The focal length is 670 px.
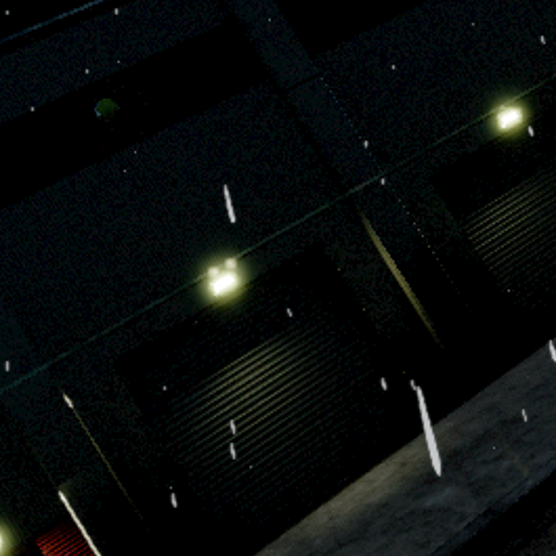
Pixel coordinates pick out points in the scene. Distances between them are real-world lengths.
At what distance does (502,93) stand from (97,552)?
13401mm

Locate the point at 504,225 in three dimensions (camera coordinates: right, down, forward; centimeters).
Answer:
(509, -106, 1606)

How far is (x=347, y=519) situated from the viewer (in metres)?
10.7

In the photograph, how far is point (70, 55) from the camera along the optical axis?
13714 mm

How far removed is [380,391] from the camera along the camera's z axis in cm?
1401

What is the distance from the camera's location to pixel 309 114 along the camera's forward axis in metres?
14.7

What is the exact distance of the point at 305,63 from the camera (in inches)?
591

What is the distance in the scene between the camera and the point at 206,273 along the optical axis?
13.0 meters

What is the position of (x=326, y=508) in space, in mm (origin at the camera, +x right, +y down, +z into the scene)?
(854, 4292, 11990)

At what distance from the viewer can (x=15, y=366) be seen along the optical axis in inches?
452

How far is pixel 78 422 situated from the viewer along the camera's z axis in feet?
37.8

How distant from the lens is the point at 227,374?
1314 cm

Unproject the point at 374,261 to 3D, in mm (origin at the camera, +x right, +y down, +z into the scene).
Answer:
(1956, -245, 14432)
